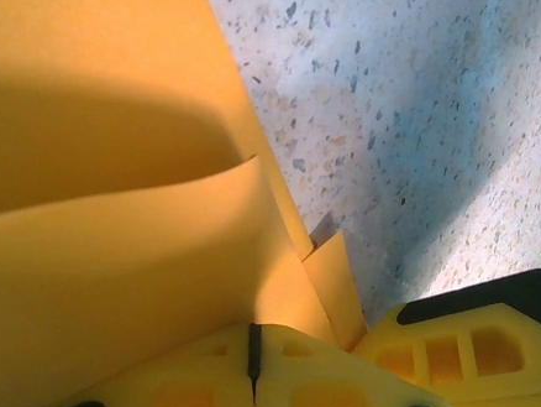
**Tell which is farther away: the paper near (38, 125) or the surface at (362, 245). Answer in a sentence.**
Between the paper near (38, 125) and the surface at (362, 245), the greater distance from the camera belongs to the surface at (362, 245).

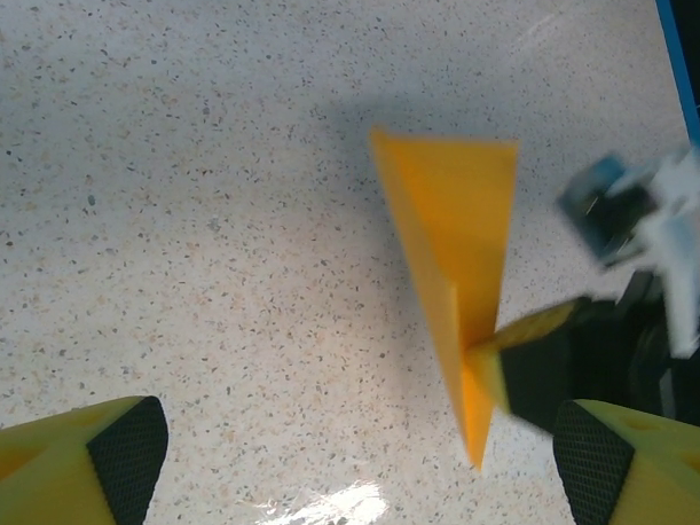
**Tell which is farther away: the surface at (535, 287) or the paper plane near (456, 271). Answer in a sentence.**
Between the surface at (535, 287) and the paper plane near (456, 271), the greater distance from the camera belongs to the surface at (535, 287).

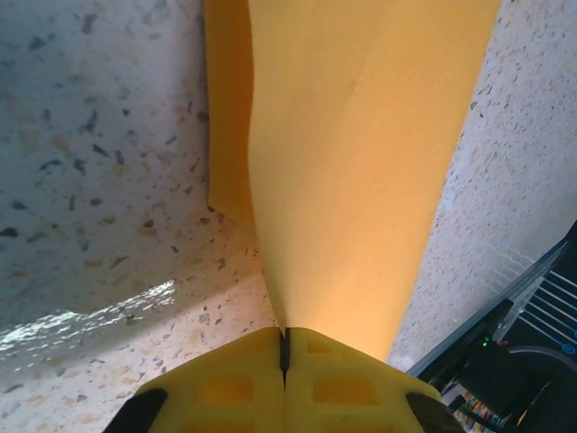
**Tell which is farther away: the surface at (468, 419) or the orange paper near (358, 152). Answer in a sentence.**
Between the surface at (468, 419) and the orange paper near (358, 152), the greater distance from the camera belongs to the surface at (468, 419).

